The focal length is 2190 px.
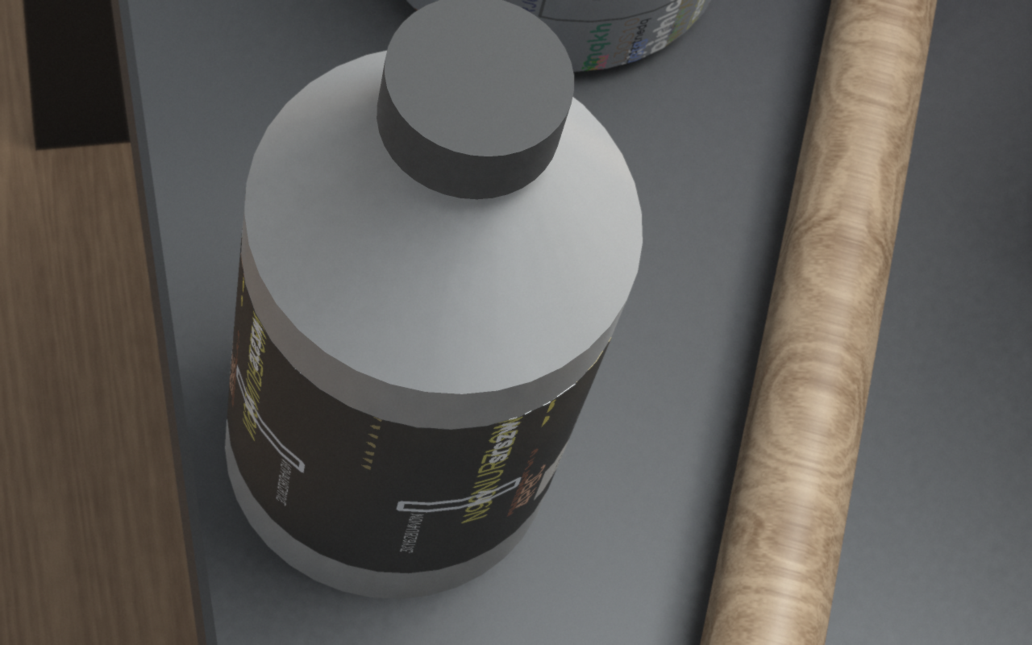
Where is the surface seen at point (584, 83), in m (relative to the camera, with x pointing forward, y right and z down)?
(0.518, 0.016, -0.056)

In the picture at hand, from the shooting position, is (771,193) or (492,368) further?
(771,193)

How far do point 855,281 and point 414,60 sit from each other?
0.532 feet

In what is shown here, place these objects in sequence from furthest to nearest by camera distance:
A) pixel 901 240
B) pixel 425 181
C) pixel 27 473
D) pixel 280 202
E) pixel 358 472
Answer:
pixel 27 473 → pixel 901 240 → pixel 358 472 → pixel 280 202 → pixel 425 181

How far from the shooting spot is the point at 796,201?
0.492m

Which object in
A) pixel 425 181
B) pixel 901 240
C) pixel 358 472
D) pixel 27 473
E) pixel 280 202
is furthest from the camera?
pixel 27 473

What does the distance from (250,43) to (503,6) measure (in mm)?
170

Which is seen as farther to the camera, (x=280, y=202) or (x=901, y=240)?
(x=901, y=240)

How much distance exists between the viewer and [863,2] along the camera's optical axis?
0.511 m

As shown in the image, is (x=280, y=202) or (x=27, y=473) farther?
(x=27, y=473)

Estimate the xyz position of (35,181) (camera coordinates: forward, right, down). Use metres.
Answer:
(1.335, -0.293, -0.086)

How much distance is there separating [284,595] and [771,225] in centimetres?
14.5

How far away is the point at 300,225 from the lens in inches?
14.34

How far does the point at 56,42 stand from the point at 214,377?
32.35 inches

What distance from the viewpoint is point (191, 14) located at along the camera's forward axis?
0.510m

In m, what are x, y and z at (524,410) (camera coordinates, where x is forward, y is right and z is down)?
(0.379, 0.001, 0.015)

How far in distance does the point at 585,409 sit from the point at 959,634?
9.3 cm

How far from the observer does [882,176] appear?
488 millimetres

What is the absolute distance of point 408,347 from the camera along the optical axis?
0.361 metres

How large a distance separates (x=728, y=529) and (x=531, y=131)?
0.461 ft

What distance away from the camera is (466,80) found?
0.342 meters

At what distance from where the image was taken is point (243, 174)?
0.492 meters

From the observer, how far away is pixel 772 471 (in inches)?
17.78
